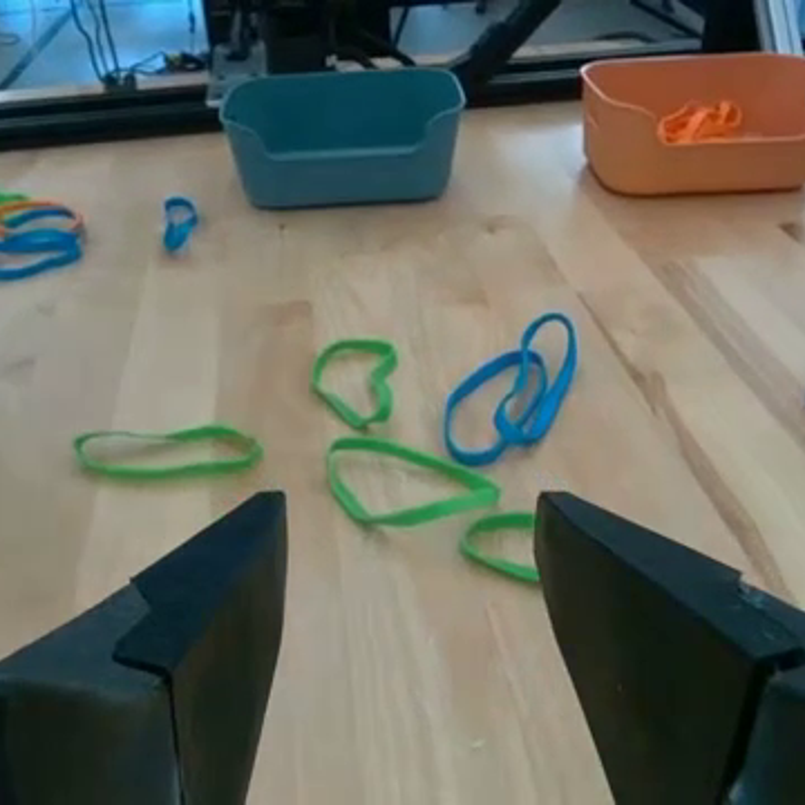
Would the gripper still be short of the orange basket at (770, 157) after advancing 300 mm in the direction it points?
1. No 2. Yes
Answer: 2
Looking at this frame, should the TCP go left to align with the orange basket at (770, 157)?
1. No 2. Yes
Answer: 1
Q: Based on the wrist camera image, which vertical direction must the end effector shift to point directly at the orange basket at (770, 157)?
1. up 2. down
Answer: 1
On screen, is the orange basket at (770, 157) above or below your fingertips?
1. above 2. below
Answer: 1
